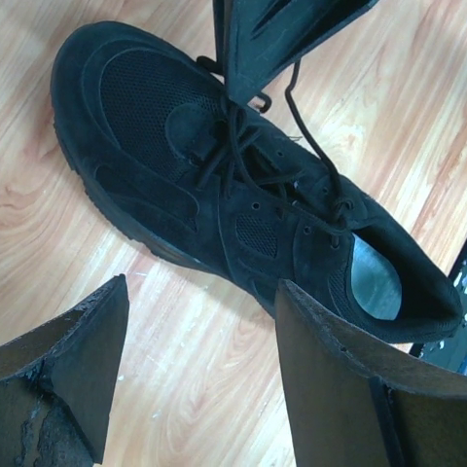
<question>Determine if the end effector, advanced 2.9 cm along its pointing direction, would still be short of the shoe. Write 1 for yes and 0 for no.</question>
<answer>1</answer>
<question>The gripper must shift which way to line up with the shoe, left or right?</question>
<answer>right</answer>
